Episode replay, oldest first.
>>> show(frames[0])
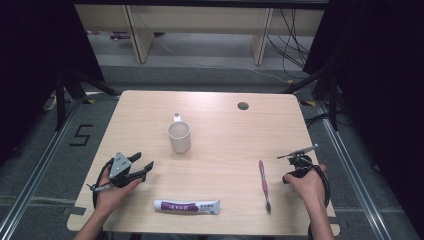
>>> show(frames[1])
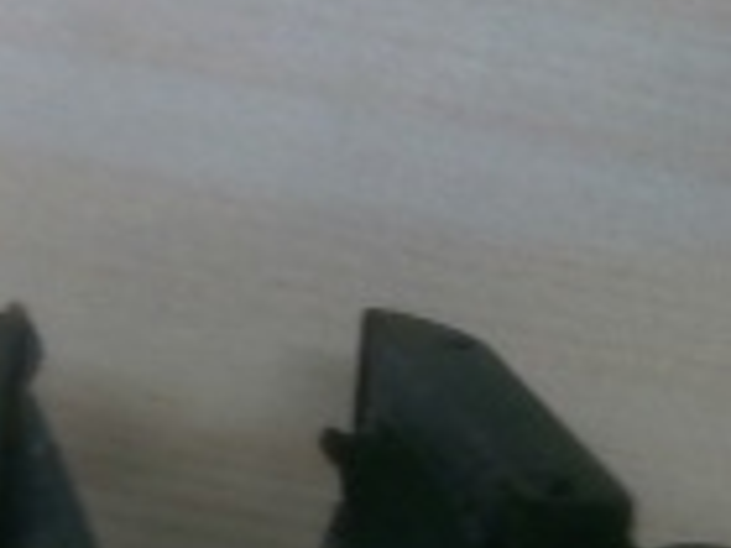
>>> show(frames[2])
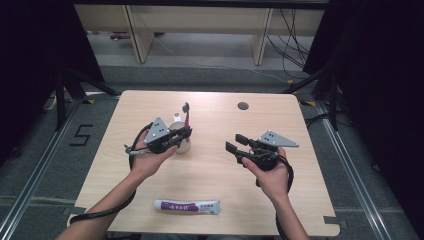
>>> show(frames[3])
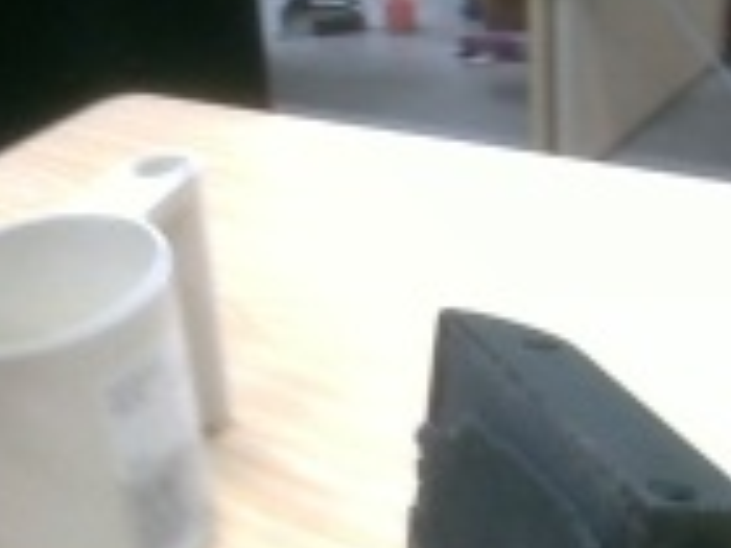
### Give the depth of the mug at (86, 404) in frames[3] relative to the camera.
277 mm.

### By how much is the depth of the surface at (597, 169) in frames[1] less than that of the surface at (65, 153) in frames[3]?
486 mm.

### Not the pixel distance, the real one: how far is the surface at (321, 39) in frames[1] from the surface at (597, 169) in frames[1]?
33 mm.

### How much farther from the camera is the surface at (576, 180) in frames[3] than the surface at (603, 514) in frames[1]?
462 mm.

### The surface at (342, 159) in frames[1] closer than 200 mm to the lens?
Yes.

